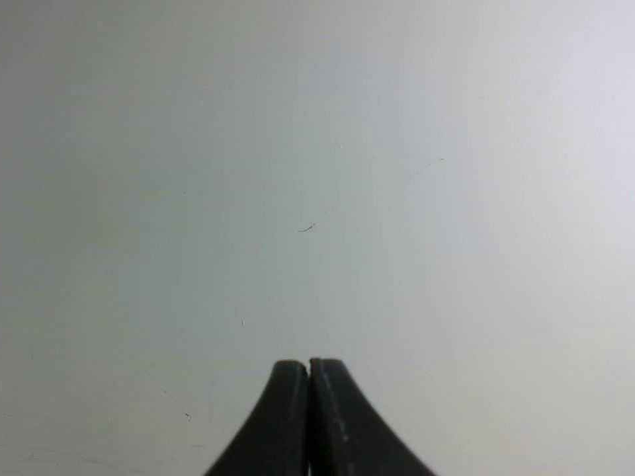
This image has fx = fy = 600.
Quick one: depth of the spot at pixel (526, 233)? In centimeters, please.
41.7
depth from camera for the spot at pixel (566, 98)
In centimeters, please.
42.9
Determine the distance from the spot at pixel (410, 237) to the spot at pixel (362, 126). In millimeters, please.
82
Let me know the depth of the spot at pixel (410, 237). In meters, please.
0.408
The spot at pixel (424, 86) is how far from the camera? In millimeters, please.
421
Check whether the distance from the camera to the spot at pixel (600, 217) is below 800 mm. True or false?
True.
